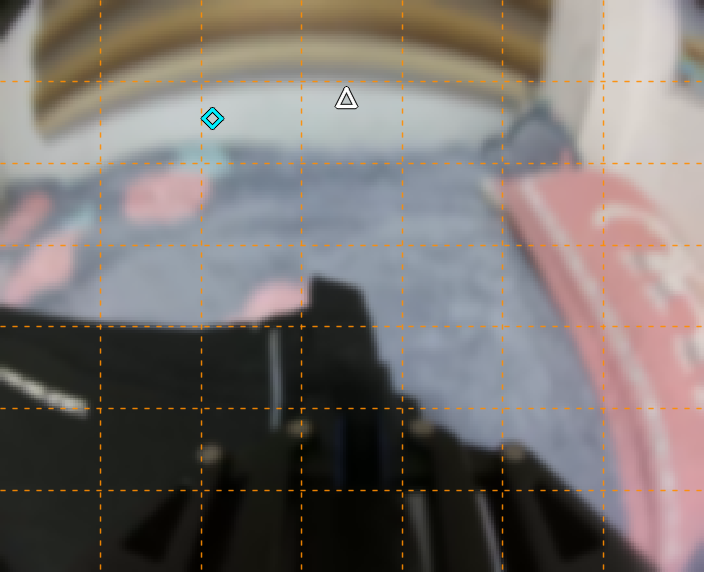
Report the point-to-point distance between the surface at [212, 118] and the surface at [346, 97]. About 32.1 centimetres
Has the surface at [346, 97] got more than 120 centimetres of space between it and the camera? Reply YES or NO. NO
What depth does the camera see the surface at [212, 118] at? About 57.0 centimetres
